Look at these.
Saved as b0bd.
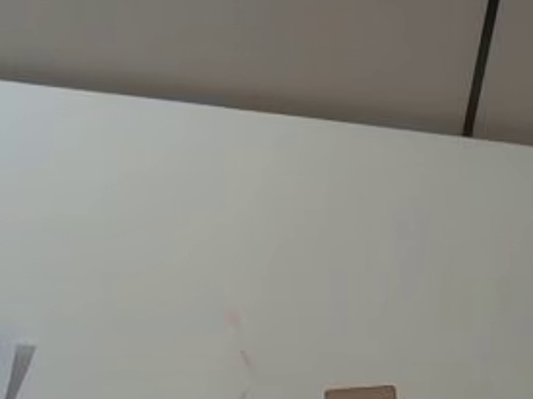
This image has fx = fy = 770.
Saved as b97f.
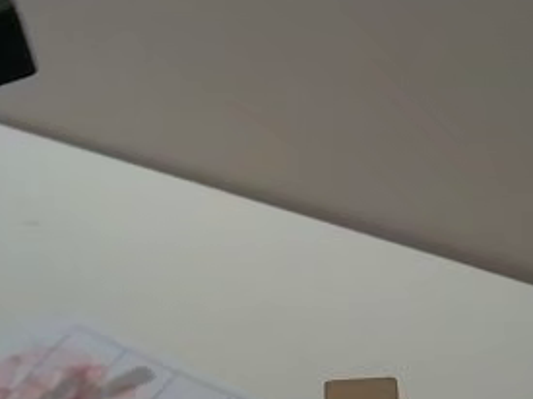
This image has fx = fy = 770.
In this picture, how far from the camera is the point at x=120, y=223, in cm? 47.5
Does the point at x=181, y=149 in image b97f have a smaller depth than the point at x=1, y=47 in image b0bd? no
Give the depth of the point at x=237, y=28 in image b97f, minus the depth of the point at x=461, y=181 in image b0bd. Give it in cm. 16.3
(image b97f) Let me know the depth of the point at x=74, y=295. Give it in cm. 42.8
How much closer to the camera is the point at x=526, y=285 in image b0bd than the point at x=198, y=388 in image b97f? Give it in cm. 10.0
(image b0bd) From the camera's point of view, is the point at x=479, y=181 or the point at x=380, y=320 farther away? point at x=479, y=181
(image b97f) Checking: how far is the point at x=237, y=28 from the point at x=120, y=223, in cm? 13.5
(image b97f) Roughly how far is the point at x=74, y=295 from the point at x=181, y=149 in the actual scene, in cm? 15.0
